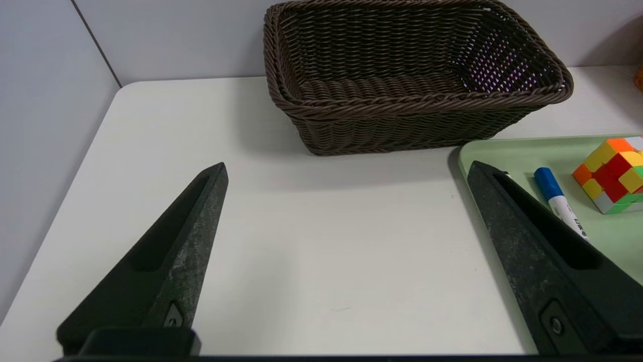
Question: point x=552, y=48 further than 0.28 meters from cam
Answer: Yes.

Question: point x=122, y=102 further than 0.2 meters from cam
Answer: Yes.

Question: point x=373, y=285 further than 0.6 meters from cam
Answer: No.

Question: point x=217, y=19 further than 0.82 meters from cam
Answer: No.

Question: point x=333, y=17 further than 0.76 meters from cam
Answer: No.

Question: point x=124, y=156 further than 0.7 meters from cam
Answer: No.

